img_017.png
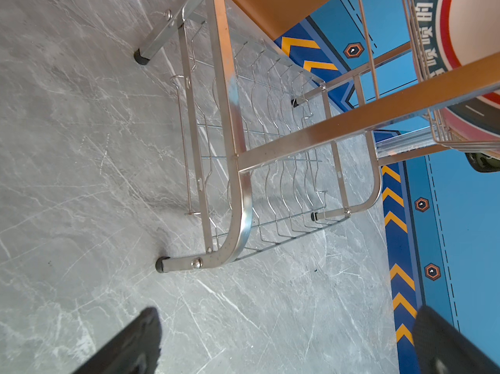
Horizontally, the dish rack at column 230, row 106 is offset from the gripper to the left.
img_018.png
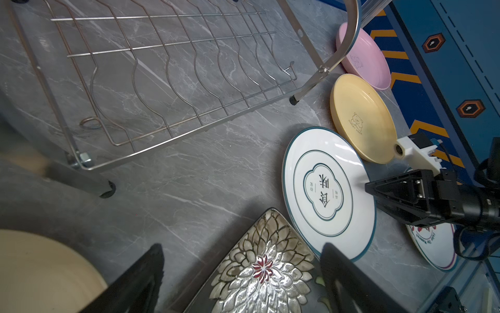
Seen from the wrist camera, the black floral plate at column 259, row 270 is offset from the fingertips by 2.1 cm right.
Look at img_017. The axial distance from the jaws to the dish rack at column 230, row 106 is 14.2 cm.
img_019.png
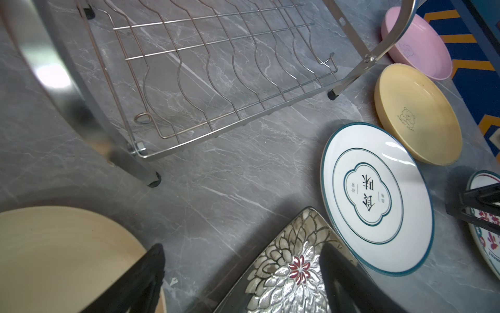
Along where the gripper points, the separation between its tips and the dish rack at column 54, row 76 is 1.4 cm.
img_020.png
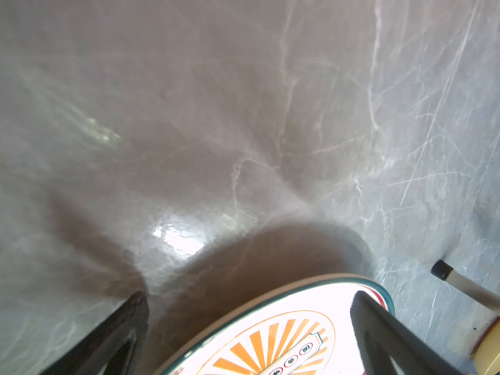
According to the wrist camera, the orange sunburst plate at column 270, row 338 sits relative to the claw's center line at 5.4 cm down.
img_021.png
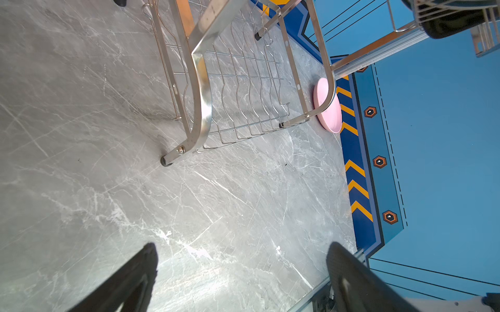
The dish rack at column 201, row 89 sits 11.8 cm from the gripper's fingertips.
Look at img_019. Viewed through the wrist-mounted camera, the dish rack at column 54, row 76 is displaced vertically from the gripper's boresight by 8.2 cm up.
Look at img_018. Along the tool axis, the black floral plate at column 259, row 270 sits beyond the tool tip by 7.0 cm.
